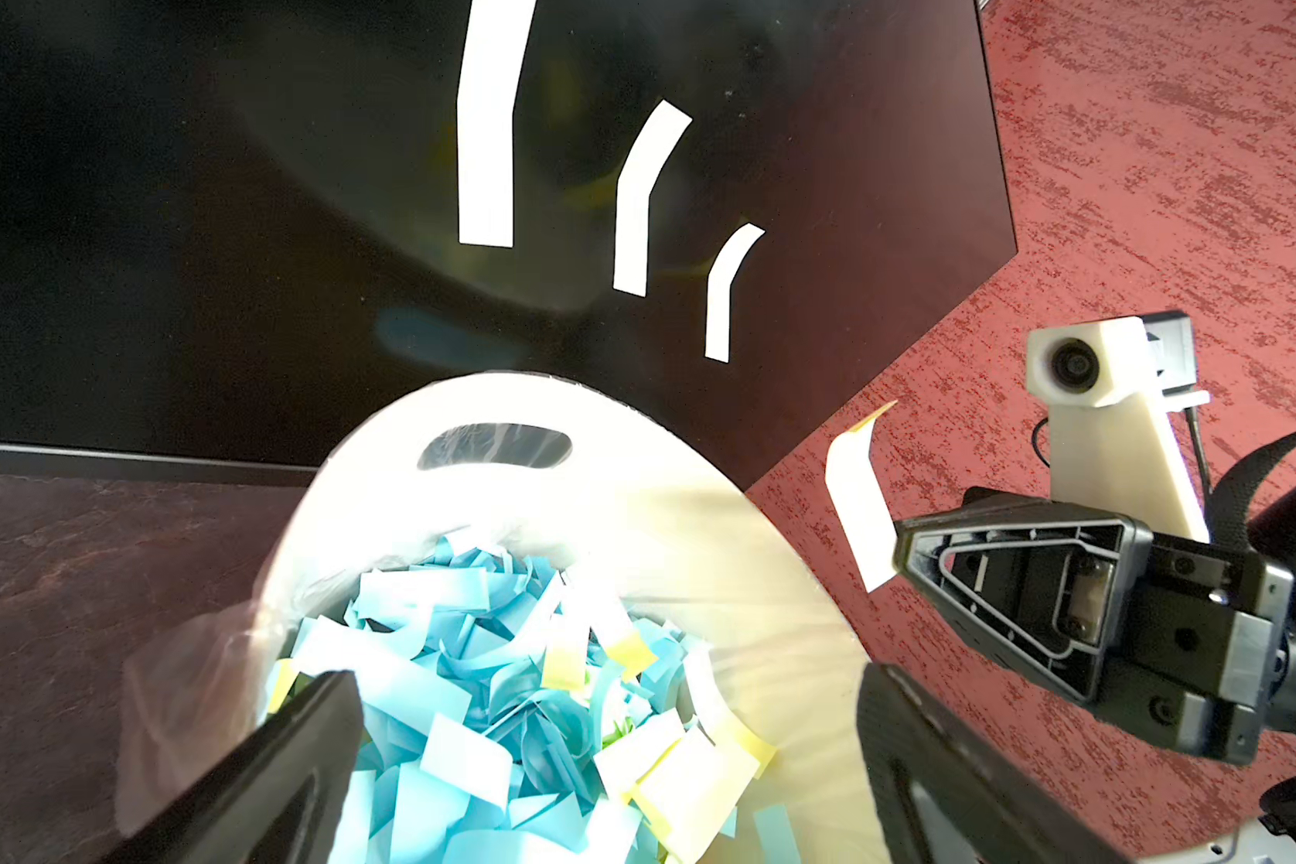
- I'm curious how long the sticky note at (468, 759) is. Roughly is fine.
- 3 cm
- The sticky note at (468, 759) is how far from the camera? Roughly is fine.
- 18 cm
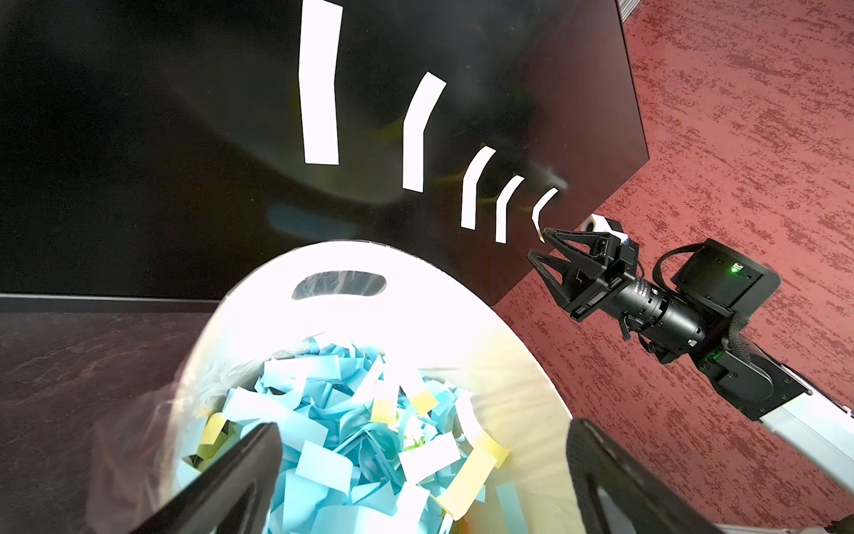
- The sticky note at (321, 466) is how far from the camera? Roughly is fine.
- 18 cm
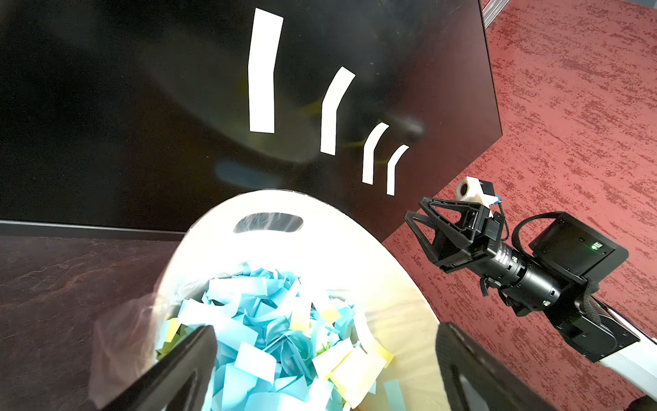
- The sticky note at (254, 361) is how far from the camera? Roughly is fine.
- 18 cm
